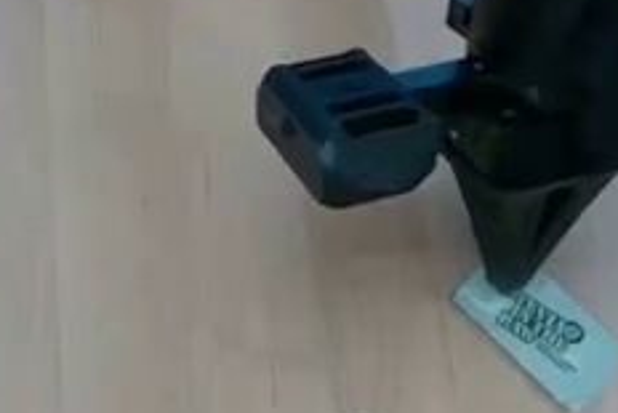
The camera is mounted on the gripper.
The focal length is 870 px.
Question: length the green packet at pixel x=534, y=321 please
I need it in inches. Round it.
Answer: About 2 inches

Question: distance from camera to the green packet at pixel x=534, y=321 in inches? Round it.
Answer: About 13 inches

